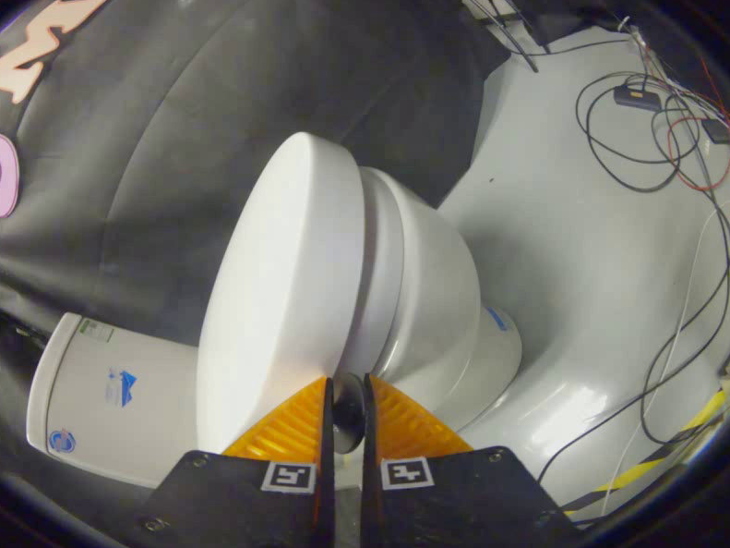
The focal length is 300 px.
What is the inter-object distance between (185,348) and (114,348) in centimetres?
13.7

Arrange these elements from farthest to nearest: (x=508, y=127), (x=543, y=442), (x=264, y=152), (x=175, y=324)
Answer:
(x=175, y=324) → (x=508, y=127) → (x=264, y=152) → (x=543, y=442)

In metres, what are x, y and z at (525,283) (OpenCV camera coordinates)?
(0.280, 0.020, 0.477)

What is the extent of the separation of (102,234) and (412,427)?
0.756 m

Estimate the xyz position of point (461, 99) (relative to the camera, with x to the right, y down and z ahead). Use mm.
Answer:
(238, -473, 582)

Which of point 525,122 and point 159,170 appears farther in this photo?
point 525,122

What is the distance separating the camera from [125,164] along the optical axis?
43.1cm

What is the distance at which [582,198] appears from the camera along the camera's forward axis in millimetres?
424

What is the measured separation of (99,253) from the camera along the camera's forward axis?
52.1 centimetres

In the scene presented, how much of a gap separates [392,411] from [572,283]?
1.443 ft

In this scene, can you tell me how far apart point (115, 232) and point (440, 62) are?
85.7cm

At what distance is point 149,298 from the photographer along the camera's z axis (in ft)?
2.113

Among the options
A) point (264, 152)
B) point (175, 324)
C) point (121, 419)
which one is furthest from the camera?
point (175, 324)

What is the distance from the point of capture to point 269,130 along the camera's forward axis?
0.487 metres

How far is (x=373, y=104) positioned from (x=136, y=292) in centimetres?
75.9

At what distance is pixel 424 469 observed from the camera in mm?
67

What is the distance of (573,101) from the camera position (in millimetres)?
452

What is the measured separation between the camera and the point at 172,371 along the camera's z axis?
0.406 metres

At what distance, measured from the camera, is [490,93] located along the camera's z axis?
668 mm

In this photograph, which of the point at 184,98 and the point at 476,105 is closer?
the point at 184,98

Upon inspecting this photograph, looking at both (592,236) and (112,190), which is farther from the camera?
(112,190)

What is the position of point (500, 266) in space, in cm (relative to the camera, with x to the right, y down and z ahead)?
(25.6, -1.5, 53.1)

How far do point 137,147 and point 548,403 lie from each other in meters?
0.883
